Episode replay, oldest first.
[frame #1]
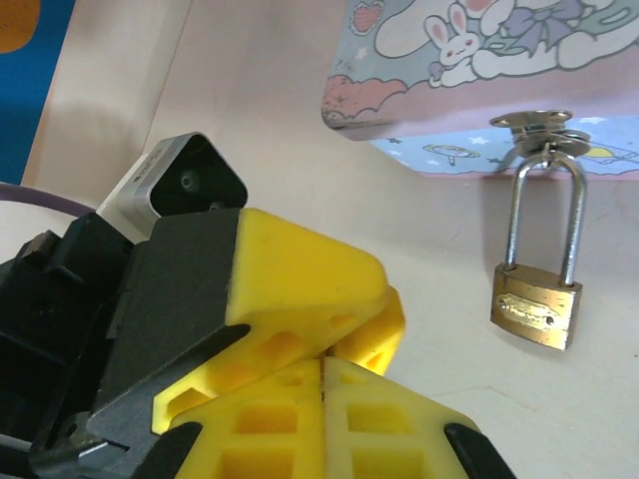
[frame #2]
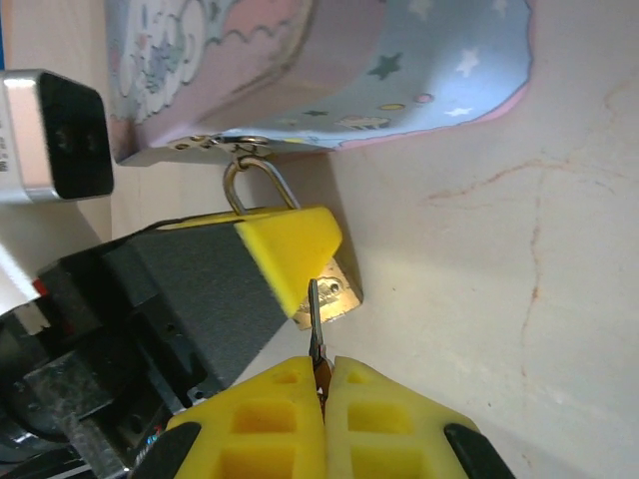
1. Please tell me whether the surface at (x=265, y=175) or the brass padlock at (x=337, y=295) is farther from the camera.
surface at (x=265, y=175)
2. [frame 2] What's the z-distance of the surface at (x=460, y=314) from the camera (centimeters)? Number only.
12.5
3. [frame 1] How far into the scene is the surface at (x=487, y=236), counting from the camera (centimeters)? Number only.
18.4
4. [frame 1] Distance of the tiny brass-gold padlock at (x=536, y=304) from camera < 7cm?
no
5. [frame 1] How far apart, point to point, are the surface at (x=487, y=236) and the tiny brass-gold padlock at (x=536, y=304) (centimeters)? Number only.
4.7
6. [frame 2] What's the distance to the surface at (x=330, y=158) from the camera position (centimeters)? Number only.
17.3
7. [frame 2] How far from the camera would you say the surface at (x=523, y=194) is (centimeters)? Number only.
10.7
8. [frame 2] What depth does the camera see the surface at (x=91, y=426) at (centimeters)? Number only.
11.2
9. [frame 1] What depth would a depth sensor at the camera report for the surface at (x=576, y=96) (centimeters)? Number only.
10.0
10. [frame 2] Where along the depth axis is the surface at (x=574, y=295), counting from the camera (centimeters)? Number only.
9.8
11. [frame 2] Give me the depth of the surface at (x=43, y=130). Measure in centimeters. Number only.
12.1
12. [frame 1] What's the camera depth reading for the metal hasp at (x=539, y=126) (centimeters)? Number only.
11.9
